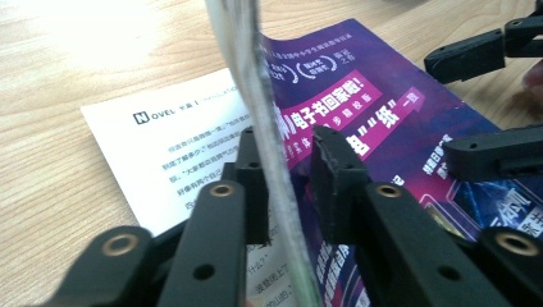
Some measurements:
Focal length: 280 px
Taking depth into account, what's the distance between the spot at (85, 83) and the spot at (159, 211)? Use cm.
8.7 cm
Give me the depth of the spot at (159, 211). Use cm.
11.7 cm
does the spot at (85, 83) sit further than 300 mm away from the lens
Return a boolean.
False
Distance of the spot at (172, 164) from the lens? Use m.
0.130 m
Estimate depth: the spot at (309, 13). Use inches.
8.3 in
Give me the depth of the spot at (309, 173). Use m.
0.111 m
